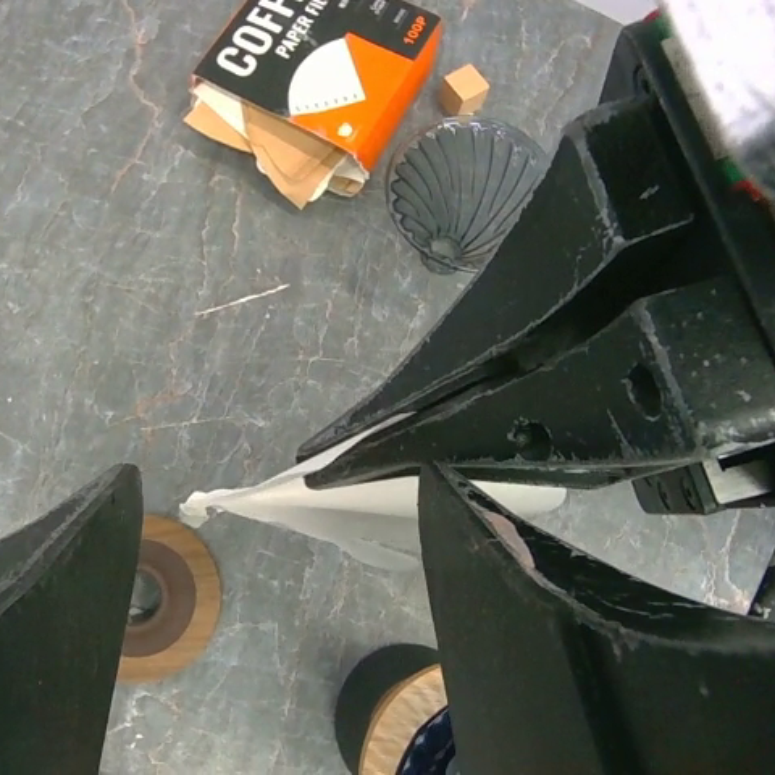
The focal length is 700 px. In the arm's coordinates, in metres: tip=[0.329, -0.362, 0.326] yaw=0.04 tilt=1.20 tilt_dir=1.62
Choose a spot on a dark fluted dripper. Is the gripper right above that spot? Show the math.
Dark fluted dripper: pixel (467, 188)
Where the gripper would land: (282, 569)
Offset right in the image ≈ 0.125 m
Offset up in the image ≈ 0.245 m
Image right, in the arm's axes = (cos(yaw), sin(yaw)) = (cos(0.04), sin(0.04)) = (0.999, 0.040)
Image up, in the arm's axes = (-sin(yaw), cos(yaw)) = (-0.040, 0.999)
Move = offset right · image right + offset up · image up = 0.125 · (0.999, 0.040) + 0.245 · (-0.040, 0.999) = (0.115, 0.250) m
Goal = tip + move = (0.329, -0.362) + (0.115, 0.250) = (0.444, -0.112) m
Distance to move = √(0.115² + 0.250²) = 0.275 m
Lined up (within 0.02 m)? 0.275 ≥ 0.02, so no
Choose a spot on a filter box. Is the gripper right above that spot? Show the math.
Filter box: pixel (318, 68)
Where the gripper would land: (282, 569)
Offset right in the image ≈ 0.025 m
Offset up in the image ≈ 0.332 m
Image right, in the arm's axes = (cos(yaw), sin(yaw)) = (cos(0.04), sin(0.04)) = (0.999, 0.040)
Image up, in the arm's axes = (-sin(yaw), cos(yaw)) = (-0.040, 0.999)
Move = offset right · image right + offset up · image up = 0.025 · (0.999, 0.040) + 0.332 · (-0.040, 0.999) = (0.012, 0.333) m
Goal = tip + move = (0.329, -0.362) + (0.012, 0.333) = (0.341, -0.029) m
Distance to move = √(0.012² + 0.333²) = 0.333 m
Lined up (within 0.02 m)? 0.333 ≥ 0.02, so no
